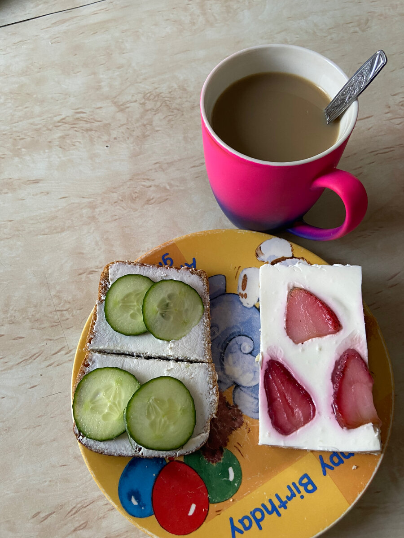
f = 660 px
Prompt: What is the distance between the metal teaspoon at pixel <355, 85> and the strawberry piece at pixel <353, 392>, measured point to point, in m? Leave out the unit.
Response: 0.167

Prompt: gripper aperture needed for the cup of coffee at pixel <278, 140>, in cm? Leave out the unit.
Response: 8.7

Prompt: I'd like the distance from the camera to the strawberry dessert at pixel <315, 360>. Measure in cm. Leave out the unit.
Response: 37.8

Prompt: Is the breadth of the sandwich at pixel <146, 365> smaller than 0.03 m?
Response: nope

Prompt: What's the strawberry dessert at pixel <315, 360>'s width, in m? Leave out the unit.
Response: 0.060

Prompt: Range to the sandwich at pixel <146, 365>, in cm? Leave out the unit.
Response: 38.6

